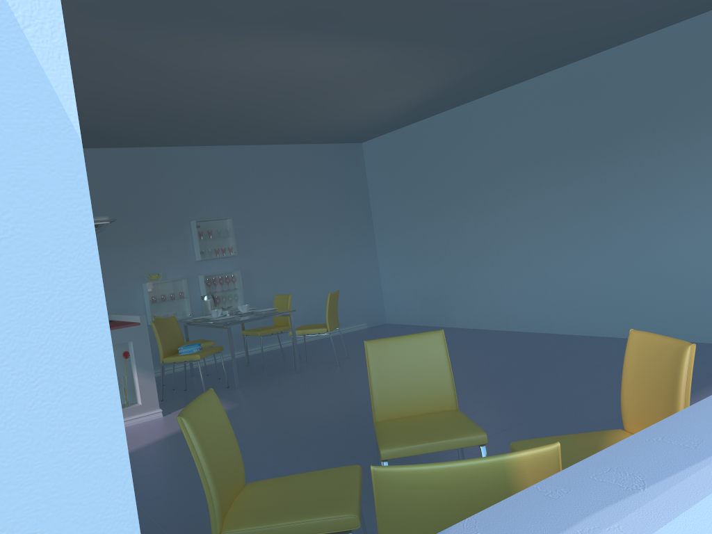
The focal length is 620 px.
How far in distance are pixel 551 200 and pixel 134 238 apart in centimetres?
433

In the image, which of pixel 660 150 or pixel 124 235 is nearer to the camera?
pixel 660 150

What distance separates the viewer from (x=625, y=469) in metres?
0.92

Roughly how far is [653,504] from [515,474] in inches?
12.6

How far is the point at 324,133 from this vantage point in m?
7.37

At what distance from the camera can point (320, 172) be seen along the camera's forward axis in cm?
803

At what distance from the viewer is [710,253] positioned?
4.63 meters

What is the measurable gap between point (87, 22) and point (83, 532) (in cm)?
355

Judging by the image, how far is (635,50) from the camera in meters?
5.14

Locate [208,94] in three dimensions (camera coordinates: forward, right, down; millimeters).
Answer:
(5039, -1208, -1412)

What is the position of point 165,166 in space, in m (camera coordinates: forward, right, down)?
(6.89, -2.12, -1.12)

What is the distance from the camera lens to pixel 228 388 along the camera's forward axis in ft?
18.2

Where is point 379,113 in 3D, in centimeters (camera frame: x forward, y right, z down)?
(670, 26, -167)

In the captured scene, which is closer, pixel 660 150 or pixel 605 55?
pixel 660 150

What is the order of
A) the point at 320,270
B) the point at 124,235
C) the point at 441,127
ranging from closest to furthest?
the point at 124,235 < the point at 441,127 < the point at 320,270

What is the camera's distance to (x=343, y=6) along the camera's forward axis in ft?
11.8

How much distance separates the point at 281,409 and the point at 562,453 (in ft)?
9.44

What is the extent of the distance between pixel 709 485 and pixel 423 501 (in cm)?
47

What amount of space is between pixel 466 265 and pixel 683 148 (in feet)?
8.76

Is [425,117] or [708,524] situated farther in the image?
[425,117]

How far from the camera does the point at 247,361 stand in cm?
656

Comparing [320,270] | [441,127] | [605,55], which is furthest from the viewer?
[320,270]

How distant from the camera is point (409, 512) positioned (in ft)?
3.68
